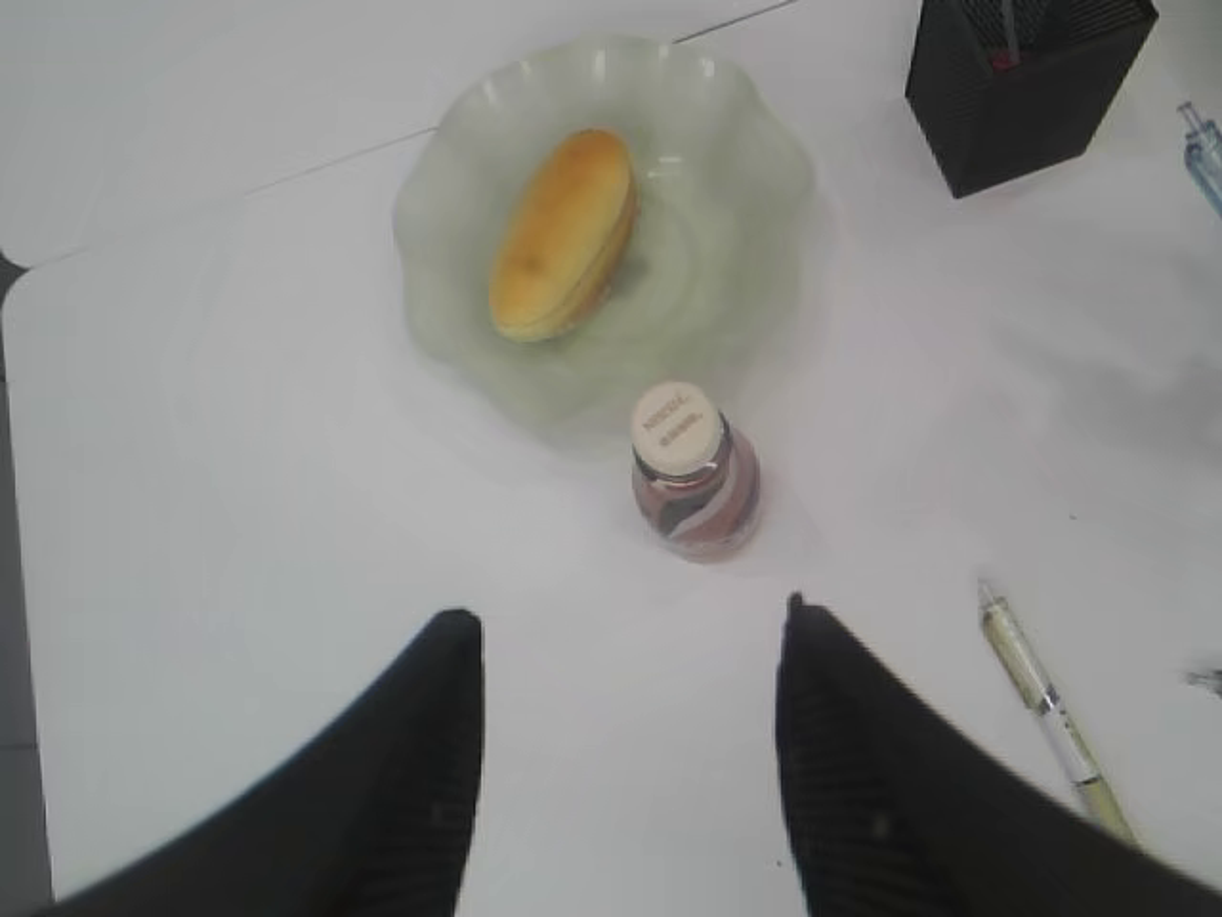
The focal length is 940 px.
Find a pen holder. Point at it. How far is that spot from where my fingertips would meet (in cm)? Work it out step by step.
Where the fingertips would meet: at (629, 674), depth ≈ 12.0 cm
Pen holder: at (999, 115), depth ≈ 43.6 cm
Ahead = object depth - fingertip depth = 43.6 - 12.0 = 31.6 cm
Right of the fingertips ≈ 17.6 cm
Down from the fingertips ≈ -17.5 cm
Total distance = sqrt(ahead^2 + right^2 + down^2) = sqrt(31.6^2 + 17.6^2 + (-17.5)^2) = 40.2 cm
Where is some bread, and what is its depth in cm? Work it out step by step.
Position in the image: (569, 224)
Edges: (520, 340), (611, 134)
Size in pixels = sqrt((611 - 520)^2 + (340 - 134)^2) = 225 px
True size ≈ 11.7 cm
Depth = focal length * true size / size in pixels = 940 * 11.7 / 225 = 48.9 cm
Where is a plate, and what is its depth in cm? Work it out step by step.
Position in the image: (701, 291)
Edges: (485, 392), (728, 63)
Size in pixels = sqrt((728 - 485)^2 + (392 - 63)^2) = 409 px
True size ≈ 21.3 cm
Depth = focal length * true size / size in pixels = 940 * 21.3 / 409 = 49.0 cm
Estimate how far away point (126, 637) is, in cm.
52.2
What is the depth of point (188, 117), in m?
0.609
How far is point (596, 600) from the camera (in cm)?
48.2
